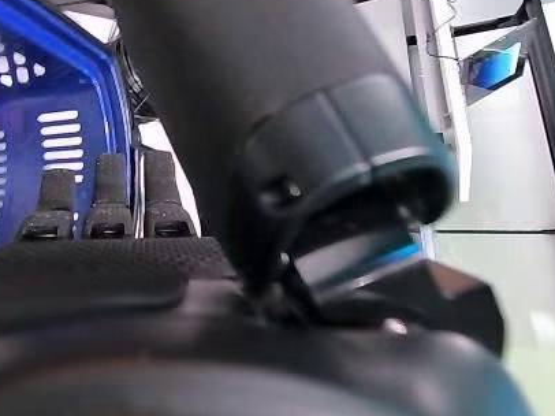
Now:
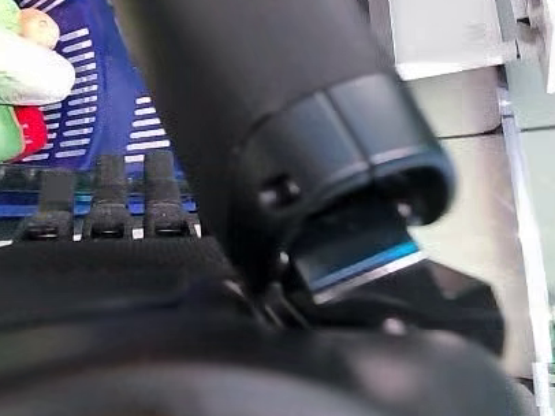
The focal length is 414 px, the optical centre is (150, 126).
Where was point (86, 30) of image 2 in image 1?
[2, 133]
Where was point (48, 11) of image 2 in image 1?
out of view
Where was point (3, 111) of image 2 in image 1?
out of view
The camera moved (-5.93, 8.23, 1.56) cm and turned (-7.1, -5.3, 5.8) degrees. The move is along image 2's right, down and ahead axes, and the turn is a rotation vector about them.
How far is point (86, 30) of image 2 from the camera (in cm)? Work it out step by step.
Match in image 1: (2, 133)
Lens distortion: small
With the camera's turn undone = (2, 133) rotated by (7.1, 5.3, -5.8) degrees = (42, 95)
Disparity in y = 95 - 30 = 65 px
Pixels from centre = 95 - 126 = -31 px
Depth = (focal length * move down - pixels from centre * move ahead) / disparity = (414 * 8.23 - (-31) * 1.56) / 65 = (3407.22 - (-48.36)) / 65 = 3455.58 / 65 = 53.2 cm
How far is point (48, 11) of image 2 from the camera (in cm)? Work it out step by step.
Match in image 1: out of view, so can't triangulate
Depth: about 52.9 cm
